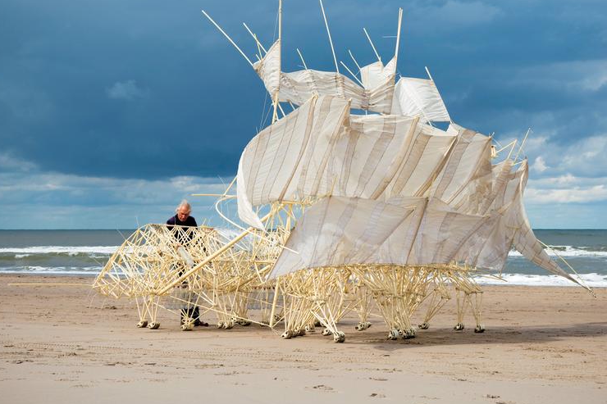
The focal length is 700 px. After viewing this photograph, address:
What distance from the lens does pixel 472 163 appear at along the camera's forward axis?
9589 mm

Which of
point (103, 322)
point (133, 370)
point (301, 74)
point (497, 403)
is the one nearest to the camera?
point (497, 403)

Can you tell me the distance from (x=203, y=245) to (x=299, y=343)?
2.45 m

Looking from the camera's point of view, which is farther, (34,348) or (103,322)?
(103,322)

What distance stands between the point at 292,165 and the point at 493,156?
3.51 metres

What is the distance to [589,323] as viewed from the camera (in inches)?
509

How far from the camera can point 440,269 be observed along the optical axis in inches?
385

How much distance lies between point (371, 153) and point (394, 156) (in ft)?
1.04

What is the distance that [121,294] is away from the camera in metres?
11.5

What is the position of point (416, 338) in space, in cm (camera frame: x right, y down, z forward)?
(165, 198, 1032)

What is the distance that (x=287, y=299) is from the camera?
1290 cm

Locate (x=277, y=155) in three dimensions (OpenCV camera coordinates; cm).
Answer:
(-32, -59, 882)

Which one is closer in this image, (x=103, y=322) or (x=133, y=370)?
(x=133, y=370)

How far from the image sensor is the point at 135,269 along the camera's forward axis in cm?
1112

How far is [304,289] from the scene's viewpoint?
9.69 meters

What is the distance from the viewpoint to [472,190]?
33.0 feet

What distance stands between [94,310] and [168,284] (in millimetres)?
4953

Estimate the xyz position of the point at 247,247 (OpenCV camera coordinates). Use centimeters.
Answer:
(-85, 69, 1070)

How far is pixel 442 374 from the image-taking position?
7275 millimetres

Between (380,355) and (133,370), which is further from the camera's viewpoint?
(380,355)

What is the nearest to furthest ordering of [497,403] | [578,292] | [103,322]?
[497,403] < [103,322] < [578,292]

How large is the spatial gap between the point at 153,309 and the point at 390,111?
4986 mm

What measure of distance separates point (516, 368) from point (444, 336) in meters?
2.92
